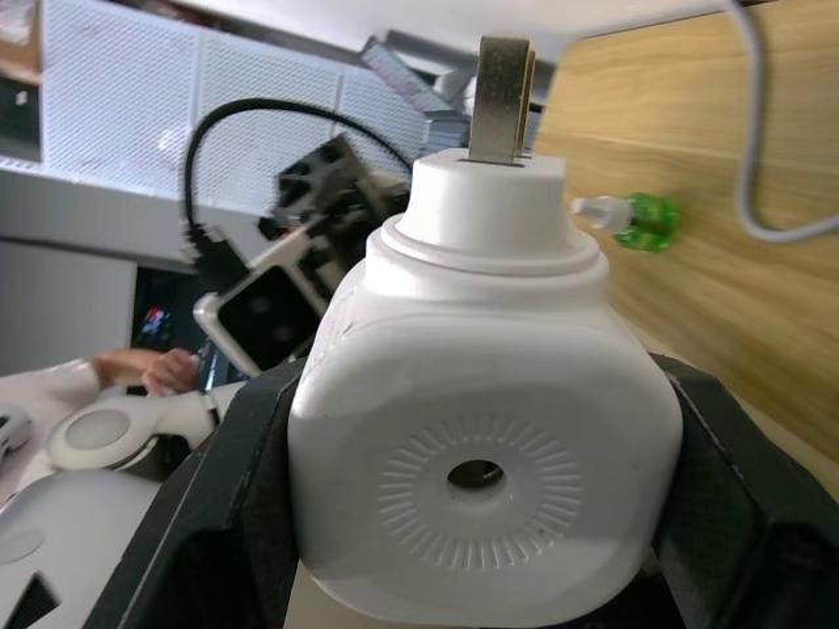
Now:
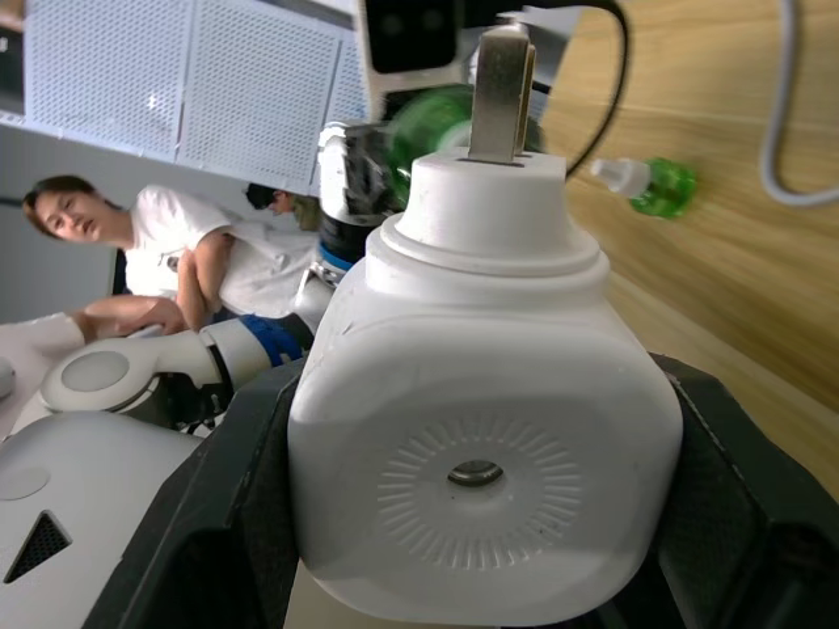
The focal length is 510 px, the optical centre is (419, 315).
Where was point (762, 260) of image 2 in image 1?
[743, 295]
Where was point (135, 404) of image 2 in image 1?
[134, 461]
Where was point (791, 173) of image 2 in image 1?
[767, 209]
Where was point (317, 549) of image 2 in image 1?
on the gripper
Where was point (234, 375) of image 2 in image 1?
hidden
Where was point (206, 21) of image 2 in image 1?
[211, 65]
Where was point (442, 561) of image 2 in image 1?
moved
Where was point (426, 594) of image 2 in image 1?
moved
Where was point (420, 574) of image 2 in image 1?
moved
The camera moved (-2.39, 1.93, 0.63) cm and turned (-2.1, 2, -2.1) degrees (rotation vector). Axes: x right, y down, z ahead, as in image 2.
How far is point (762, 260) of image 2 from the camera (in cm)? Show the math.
In image 1: (743, 295)
Lens distortion: small
Without the rotation = (743, 295) rotated by (2.1, -2, 2.1) degrees = (720, 288)
Disparity in x = 720 - 762 = -42 px
Pixels from centre = 720 - 419 = 301 px
Depth = (focal length * move right - pixels from centre * move ahead) / disparity = (510 * (-2.39) - 301 * 0.63) / (-42) = (-1218.9 - 189.63) / (-42) = -1408.53 / (-42) = 33.5 cm
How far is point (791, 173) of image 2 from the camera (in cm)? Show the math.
In image 1: (767, 209)
Lens distortion: too large to triangulate
Depth: about 32.4 cm
